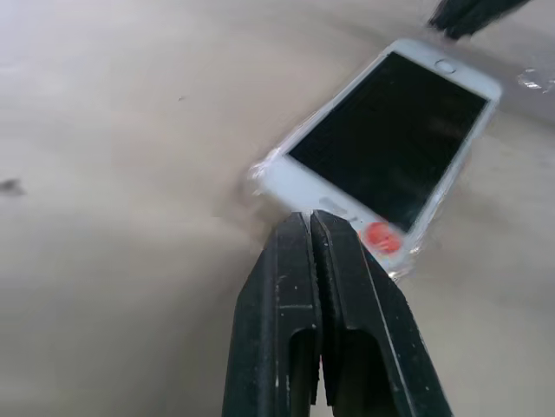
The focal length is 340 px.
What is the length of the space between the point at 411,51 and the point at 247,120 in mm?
105

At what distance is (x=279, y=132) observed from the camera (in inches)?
5.08

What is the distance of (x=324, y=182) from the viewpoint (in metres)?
0.118

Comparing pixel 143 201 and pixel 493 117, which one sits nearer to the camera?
pixel 143 201

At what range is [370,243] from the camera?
10.8cm

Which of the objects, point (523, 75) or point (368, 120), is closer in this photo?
point (368, 120)

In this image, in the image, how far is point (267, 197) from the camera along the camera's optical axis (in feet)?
0.369

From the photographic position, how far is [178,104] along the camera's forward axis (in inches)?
5.04

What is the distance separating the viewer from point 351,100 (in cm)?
14.5

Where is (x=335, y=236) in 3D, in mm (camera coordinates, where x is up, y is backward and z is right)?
(-6, -74, 12)

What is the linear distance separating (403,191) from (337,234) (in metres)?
0.059

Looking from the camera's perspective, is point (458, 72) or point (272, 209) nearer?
point (272, 209)

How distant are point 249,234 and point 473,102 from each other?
0.428ft

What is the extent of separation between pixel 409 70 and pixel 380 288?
13.9cm

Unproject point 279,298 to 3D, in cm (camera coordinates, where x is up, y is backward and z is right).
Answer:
(-1.6, -6.1, 0.0)

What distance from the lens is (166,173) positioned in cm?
11.1

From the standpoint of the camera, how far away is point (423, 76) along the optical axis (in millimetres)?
165
